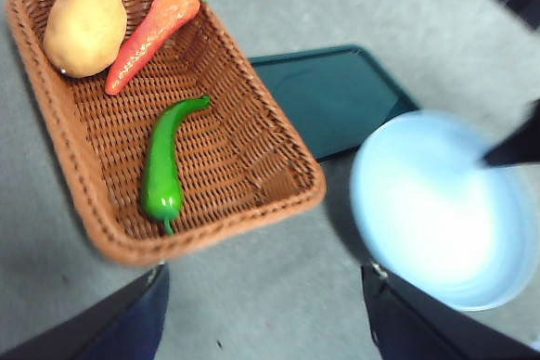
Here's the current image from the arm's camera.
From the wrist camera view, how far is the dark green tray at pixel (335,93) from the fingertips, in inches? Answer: 17.6 in
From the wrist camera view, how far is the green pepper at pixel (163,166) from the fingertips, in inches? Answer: 9.2 in
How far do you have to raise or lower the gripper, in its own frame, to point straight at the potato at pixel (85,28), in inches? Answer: 3.0 in up
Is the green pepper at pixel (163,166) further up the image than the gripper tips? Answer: yes
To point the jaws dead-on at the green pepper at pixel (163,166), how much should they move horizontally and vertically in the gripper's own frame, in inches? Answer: 3.4 in to the left; 1.2 in down
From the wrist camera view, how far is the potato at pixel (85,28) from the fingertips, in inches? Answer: 12.7 in
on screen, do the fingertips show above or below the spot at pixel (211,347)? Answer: above
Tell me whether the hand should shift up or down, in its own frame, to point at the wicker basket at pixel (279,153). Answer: down
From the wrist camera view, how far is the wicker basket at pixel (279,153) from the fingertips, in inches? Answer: 10.4 in
